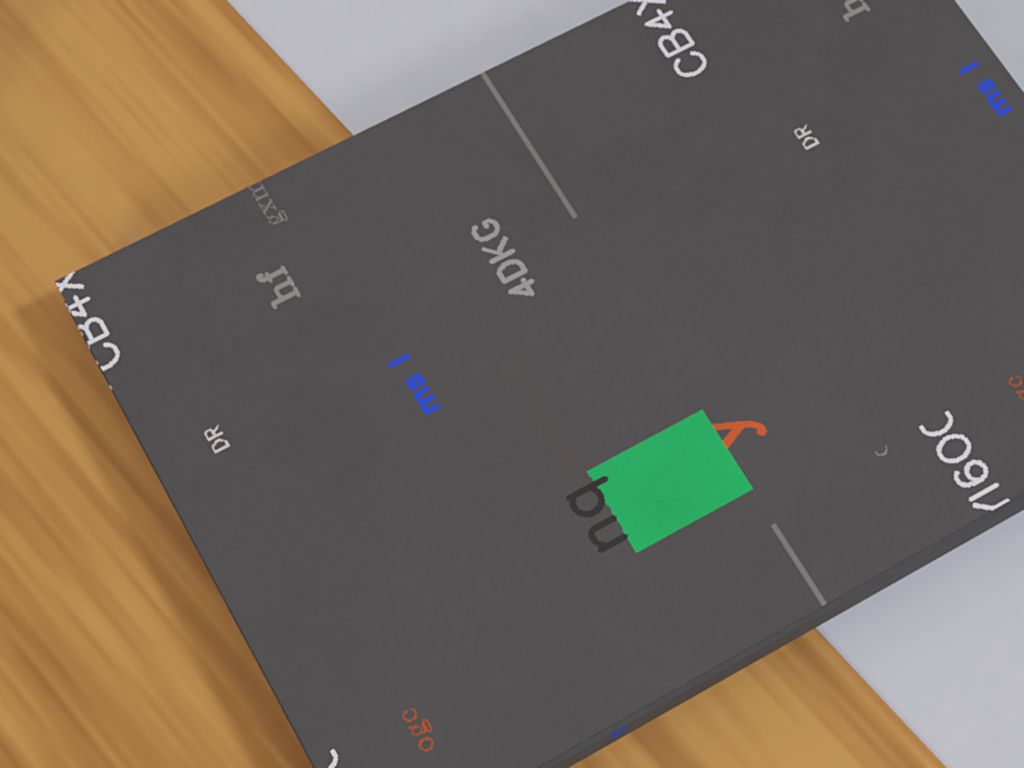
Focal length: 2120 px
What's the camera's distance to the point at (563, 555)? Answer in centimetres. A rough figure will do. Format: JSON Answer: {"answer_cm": 36}
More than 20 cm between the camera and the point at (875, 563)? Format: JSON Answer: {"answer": true}
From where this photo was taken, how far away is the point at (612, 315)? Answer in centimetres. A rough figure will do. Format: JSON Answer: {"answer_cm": 38}
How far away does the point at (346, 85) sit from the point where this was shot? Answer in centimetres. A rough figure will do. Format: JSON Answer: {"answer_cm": 41}
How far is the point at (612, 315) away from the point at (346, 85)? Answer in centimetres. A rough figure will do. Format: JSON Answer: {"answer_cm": 7}
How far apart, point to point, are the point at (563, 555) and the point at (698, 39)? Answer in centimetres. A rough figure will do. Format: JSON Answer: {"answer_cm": 11}
